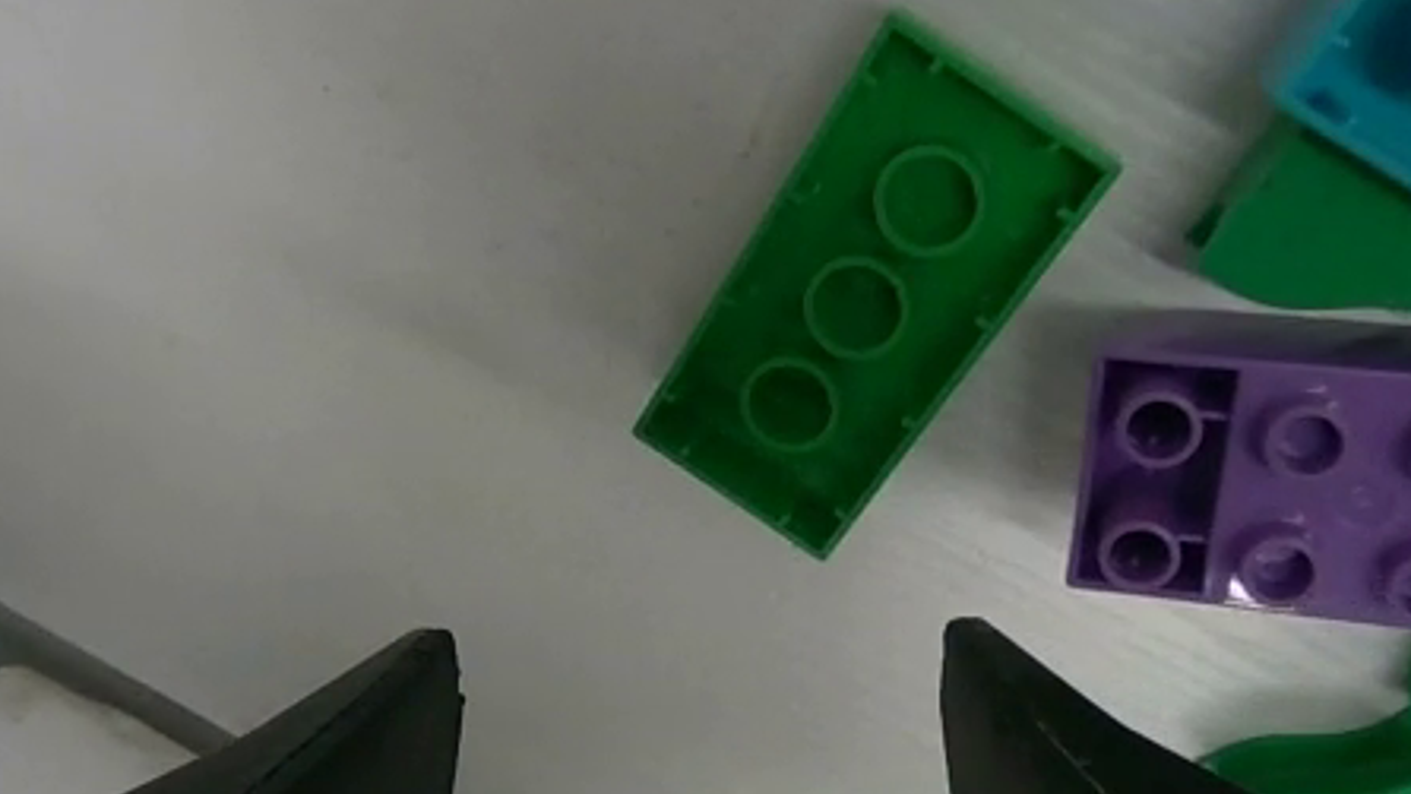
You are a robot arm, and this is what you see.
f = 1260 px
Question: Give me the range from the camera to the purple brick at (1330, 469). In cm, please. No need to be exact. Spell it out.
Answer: Fourteen centimetres

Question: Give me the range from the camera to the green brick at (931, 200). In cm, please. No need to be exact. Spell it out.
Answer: Fifteen centimetres

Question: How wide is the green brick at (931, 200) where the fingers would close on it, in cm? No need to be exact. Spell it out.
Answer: Three centimetres

